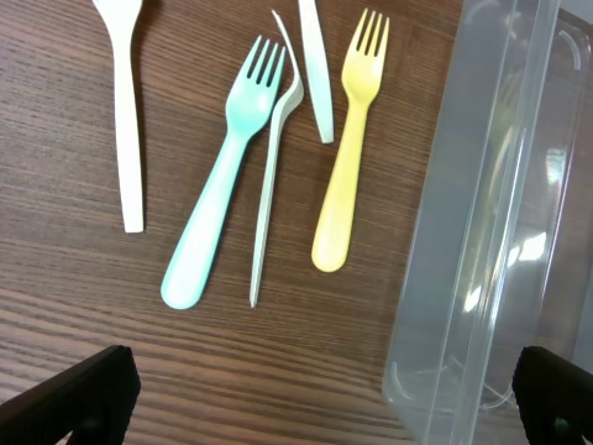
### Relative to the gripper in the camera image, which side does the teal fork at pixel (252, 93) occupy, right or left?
left

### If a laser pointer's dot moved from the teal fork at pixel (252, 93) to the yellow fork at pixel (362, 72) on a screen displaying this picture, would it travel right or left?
right

